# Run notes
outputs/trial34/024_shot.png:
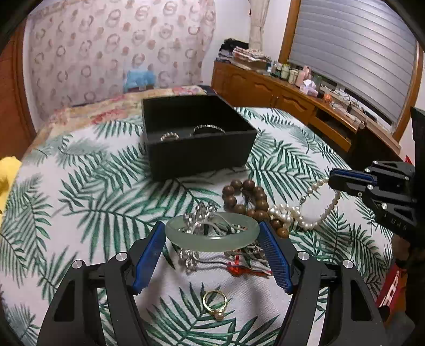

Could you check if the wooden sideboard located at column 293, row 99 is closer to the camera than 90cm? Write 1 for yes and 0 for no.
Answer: 0
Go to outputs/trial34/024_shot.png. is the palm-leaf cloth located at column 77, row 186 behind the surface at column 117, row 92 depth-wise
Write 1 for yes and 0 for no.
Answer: 0
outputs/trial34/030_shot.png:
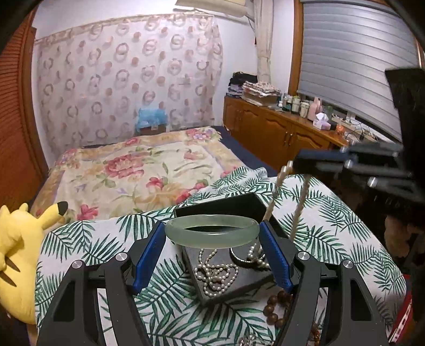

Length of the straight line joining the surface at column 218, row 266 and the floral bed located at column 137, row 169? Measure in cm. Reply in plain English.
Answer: As the crow flies, the surface at column 218, row 266 to the floral bed located at column 137, row 169 is 83.3cm.
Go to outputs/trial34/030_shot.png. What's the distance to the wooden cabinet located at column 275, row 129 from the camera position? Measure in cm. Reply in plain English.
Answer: Relative to the camera, the wooden cabinet located at column 275, row 129 sits at a depth of 147.1cm.
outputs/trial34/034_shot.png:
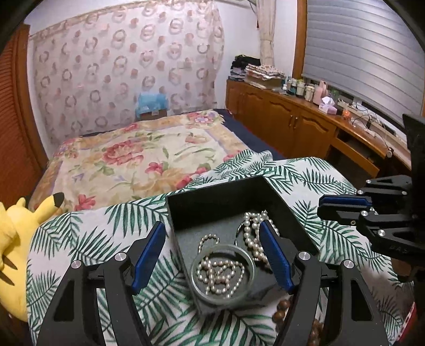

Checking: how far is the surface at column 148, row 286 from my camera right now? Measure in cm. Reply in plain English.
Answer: From where the picture was taken, the surface at column 148, row 286 is about 14.3cm away.
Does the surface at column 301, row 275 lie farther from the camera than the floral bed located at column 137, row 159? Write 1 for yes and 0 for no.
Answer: 0
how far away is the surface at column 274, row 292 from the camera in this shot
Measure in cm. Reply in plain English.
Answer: Looking through the camera, the surface at column 274, row 292 is about 14.3cm away.
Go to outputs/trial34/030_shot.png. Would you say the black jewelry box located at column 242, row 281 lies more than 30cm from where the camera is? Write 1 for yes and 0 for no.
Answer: 0
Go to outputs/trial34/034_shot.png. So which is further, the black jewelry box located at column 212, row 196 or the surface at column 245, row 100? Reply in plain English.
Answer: Out of the black jewelry box located at column 212, row 196 and the surface at column 245, row 100, the one further from the camera is the surface at column 245, row 100.
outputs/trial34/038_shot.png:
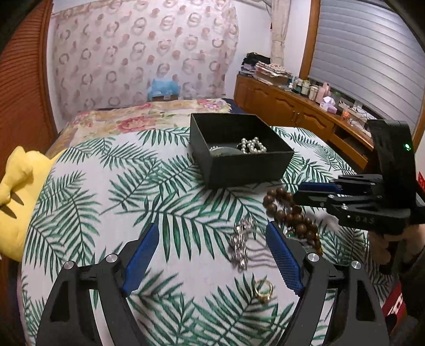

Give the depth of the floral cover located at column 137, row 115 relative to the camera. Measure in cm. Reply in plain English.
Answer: The distance from the camera to the floral cover located at column 137, row 115 is 108.0cm.
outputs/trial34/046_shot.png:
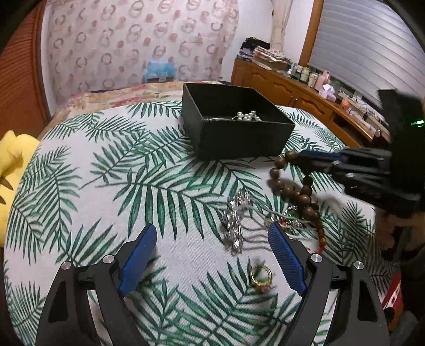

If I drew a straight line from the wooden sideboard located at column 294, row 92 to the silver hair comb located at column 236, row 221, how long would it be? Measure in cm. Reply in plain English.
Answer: The distance of the wooden sideboard located at column 294, row 92 from the silver hair comb located at column 236, row 221 is about 152.3cm.
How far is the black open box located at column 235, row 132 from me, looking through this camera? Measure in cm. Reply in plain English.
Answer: The z-distance from the camera to the black open box located at column 235, row 132 is 17.6cm.
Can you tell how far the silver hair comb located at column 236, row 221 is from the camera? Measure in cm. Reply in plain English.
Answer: The distance from the camera to the silver hair comb located at column 236, row 221 comes out to 14.1cm.
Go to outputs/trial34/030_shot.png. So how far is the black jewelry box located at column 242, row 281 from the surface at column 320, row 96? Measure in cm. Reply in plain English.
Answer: Going straight from the black jewelry box located at column 242, row 281 to the surface at column 320, row 96 covers 185.2cm.
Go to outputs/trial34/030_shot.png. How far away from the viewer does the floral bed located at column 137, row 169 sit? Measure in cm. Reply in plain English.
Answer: Relative to the camera, the floral bed located at column 137, row 169 sits at a depth of 89.1cm.
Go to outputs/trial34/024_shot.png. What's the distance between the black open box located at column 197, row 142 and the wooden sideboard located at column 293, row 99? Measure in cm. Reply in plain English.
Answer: The segment joining the black open box located at column 197, row 142 and the wooden sideboard located at column 293, row 99 has a length of 132.6cm.
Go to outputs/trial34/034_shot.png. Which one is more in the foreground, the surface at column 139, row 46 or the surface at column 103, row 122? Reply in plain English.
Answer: Comparing the surface at column 139, row 46 with the surface at column 103, row 122, the nearer to the camera is the surface at column 139, row 46.
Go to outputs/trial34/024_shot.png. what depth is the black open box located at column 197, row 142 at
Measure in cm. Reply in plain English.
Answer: From the lens, the black open box located at column 197, row 142 is about 16.7cm away.
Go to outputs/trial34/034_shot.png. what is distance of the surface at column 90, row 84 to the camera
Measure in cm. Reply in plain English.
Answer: Measured from the camera, the surface at column 90, row 84 is 122.6cm away.
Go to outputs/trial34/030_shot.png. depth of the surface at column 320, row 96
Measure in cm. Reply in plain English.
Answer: Along the camera's viewing axis, the surface at column 320, row 96 is 133.2cm out.
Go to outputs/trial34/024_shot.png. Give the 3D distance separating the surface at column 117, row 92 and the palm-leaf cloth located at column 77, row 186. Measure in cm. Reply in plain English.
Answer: The estimated distance from the palm-leaf cloth located at column 77, row 186 to the surface at column 117, row 92 is 197.1cm.
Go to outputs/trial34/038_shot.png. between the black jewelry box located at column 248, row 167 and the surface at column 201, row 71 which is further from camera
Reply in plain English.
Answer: Between the black jewelry box located at column 248, row 167 and the surface at column 201, row 71, the object deeper in the scene is the surface at column 201, row 71.
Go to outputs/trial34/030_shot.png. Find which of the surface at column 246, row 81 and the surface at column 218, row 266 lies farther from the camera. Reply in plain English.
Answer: Of the surface at column 246, row 81 and the surface at column 218, row 266, the one with the larger depth is the surface at column 246, row 81.
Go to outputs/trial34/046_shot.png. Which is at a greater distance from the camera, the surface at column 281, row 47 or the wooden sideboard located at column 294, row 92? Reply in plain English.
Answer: Of the two, the surface at column 281, row 47 and the wooden sideboard located at column 294, row 92, the farther is the surface at column 281, row 47.
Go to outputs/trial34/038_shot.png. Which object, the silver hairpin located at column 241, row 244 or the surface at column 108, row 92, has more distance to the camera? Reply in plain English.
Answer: When the silver hairpin located at column 241, row 244 and the surface at column 108, row 92 are compared by camera distance, the farther is the surface at column 108, row 92.
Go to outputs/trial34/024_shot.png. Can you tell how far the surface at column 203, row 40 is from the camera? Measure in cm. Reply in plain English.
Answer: The camera sees the surface at column 203, row 40 at a depth of 157.8cm.
